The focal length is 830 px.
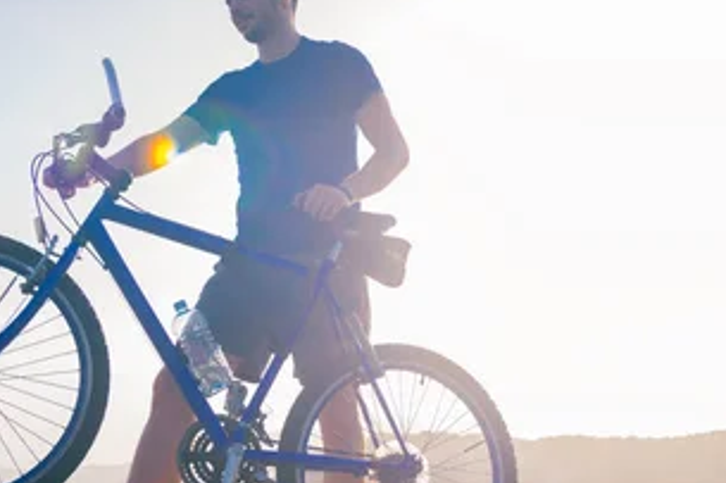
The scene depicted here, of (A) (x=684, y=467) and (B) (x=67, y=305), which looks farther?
(A) (x=684, y=467)

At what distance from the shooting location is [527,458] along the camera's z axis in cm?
4364

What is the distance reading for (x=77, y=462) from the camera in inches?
173

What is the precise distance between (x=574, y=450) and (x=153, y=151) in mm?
41057

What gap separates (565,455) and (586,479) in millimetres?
3167

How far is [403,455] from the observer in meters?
4.73

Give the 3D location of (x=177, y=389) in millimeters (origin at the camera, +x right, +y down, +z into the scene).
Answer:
(-1015, 810, 4698)

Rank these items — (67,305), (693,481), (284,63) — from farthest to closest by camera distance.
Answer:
(693,481) → (284,63) → (67,305)

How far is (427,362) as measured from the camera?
15.6ft

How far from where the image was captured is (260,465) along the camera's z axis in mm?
4371

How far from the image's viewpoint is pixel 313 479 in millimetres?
4641

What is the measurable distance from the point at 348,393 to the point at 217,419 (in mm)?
763

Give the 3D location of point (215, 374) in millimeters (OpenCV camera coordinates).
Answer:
(-779, 707, 4525)

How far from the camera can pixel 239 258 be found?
4.66 m

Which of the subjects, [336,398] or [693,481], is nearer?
[336,398]

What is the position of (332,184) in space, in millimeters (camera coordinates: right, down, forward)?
(-180, -343, 4979)

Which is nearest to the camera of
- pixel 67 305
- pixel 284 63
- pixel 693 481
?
pixel 67 305

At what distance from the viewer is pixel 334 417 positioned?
476 centimetres

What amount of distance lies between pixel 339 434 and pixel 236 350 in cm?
75

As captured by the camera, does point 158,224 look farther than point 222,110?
No

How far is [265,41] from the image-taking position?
540 centimetres

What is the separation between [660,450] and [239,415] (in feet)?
132

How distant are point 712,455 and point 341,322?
38.1 metres
